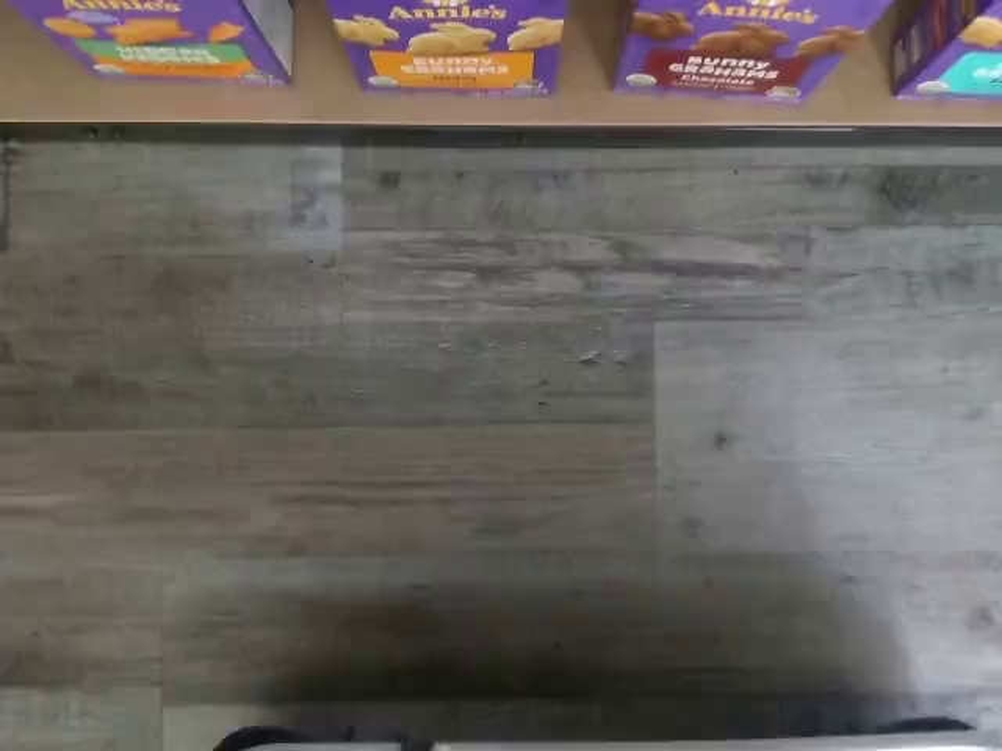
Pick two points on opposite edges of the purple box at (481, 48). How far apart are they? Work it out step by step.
Actual size: about 13.4 cm
Edge pixels: (348, 48), (559, 48)
Size in pixels = 559 - 348 = 211 px
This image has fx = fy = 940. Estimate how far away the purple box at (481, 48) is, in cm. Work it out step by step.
Depth = focal length * actual size / size in pixels = 940 * 13.4 / 211 = 59.7 cm
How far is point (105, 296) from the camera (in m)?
0.746
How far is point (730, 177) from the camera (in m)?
0.756
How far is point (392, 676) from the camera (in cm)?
73.7
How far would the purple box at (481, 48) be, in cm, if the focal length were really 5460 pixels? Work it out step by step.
Depth = focal length * actual size / size in pixels = 5460 * 13.4 / 211 = 346.7 cm
